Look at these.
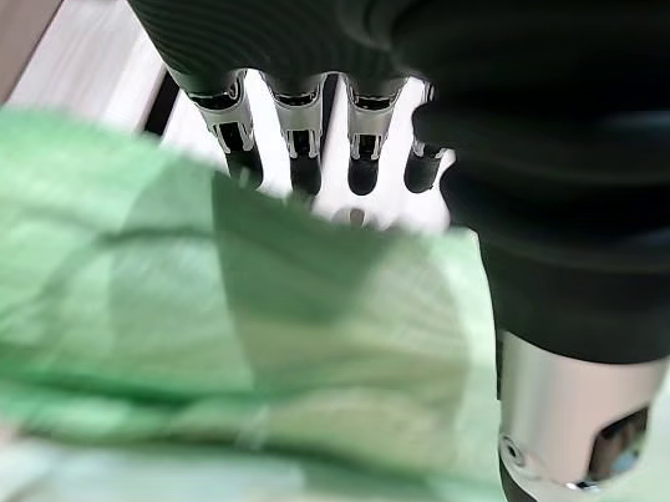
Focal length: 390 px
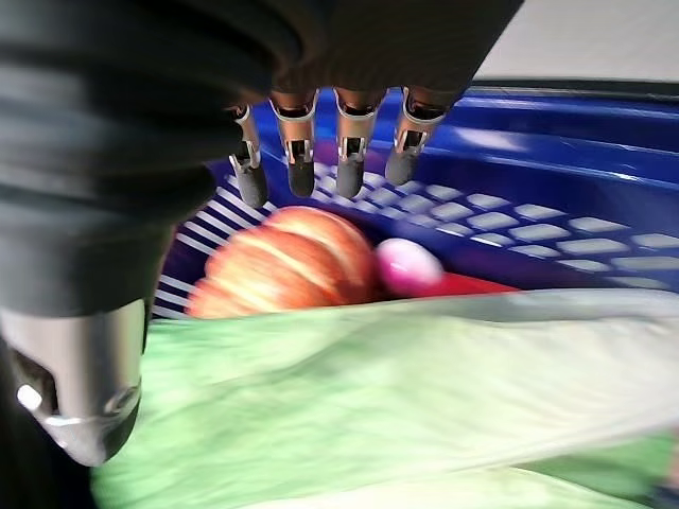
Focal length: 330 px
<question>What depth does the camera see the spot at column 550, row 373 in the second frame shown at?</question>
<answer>Its depth is about 17.9 cm.</answer>
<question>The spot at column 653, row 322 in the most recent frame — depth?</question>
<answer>It's about 18.1 cm away.</answer>
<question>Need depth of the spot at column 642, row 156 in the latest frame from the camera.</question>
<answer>Its depth is about 15.0 cm.</answer>
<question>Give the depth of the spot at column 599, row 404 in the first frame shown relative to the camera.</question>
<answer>7.1 cm or so.</answer>
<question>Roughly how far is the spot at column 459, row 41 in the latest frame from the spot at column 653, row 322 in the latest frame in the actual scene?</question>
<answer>About 20.2 cm apart.</answer>
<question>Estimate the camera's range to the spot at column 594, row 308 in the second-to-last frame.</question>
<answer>The depth is 6.4 cm.</answer>
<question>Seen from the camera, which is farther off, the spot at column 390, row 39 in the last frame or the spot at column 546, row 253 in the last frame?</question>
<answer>I think the spot at column 546, row 253 in the last frame.</answer>
